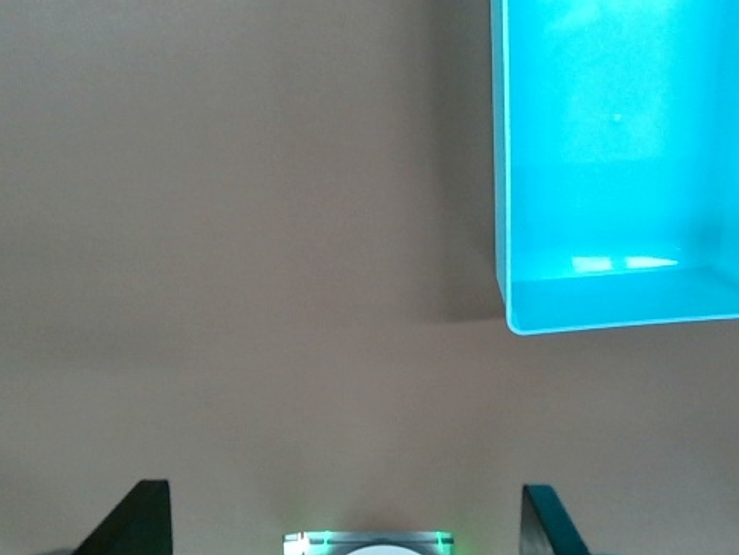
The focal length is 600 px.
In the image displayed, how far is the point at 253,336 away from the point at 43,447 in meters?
0.271

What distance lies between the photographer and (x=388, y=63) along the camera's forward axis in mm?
522

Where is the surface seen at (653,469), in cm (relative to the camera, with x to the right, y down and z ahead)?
(31.8, 21.5, 65.3)

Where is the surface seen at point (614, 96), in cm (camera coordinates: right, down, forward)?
(22.1, -16.3, 52.8)

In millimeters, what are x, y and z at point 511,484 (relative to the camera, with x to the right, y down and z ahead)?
(159, 233, 662)

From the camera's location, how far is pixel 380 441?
0.646 metres

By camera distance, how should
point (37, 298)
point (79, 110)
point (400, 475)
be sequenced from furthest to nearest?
point (400, 475), point (37, 298), point (79, 110)

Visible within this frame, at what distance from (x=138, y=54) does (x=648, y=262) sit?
0.512m

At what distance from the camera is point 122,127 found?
1.784 ft

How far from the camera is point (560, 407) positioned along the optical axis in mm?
629

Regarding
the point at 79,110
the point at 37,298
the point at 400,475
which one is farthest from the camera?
the point at 400,475

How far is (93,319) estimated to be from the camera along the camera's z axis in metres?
0.605

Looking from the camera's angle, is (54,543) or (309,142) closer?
(309,142)

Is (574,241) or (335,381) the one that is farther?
(335,381)

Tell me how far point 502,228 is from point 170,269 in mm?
318

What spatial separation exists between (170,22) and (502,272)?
360mm

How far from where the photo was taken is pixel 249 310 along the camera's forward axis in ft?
1.965

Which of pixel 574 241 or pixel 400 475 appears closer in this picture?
pixel 574 241

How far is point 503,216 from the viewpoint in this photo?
490mm

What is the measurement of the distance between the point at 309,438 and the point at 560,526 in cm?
54.7

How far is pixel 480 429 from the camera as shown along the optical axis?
2.098 ft

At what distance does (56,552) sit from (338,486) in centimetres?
32.1

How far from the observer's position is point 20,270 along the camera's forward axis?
0.589 metres
